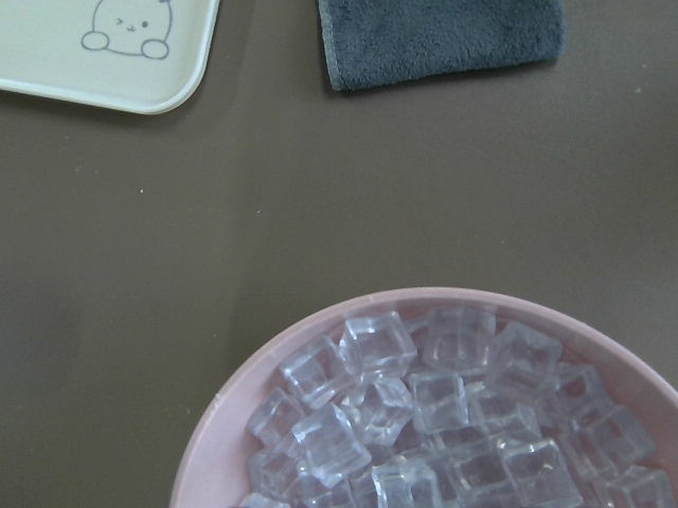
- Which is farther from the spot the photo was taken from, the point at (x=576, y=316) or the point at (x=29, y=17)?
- The point at (x=29, y=17) is further away.
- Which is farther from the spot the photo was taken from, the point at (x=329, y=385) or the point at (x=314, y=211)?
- The point at (x=314, y=211) is further away.
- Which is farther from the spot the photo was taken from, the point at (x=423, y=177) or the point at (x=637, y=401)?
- The point at (x=423, y=177) is further away.
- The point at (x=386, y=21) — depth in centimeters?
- It's 26.4 centimetres away.
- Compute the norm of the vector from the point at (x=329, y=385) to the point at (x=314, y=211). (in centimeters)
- About 11.1 centimetres, straight-line.
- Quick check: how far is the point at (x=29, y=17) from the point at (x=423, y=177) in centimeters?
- About 27.2 centimetres.
